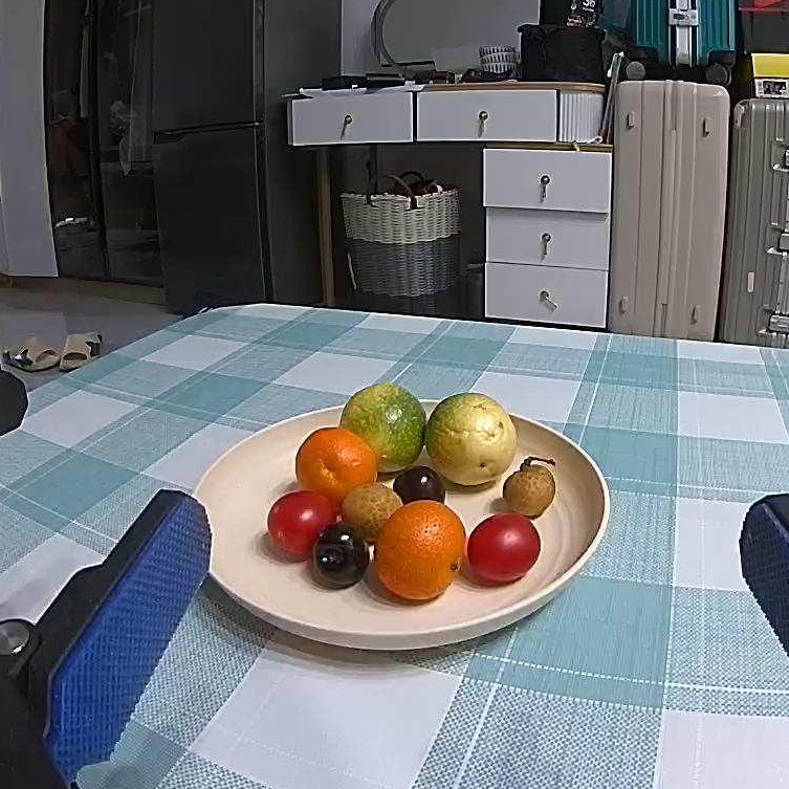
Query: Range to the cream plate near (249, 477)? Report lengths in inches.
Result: about 12 in
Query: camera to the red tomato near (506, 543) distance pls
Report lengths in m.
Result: about 0.24 m
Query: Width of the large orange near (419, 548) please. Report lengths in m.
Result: about 0.03 m
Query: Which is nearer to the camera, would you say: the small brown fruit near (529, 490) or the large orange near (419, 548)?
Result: the large orange
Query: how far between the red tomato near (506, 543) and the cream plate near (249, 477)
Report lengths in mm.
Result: about 136 mm
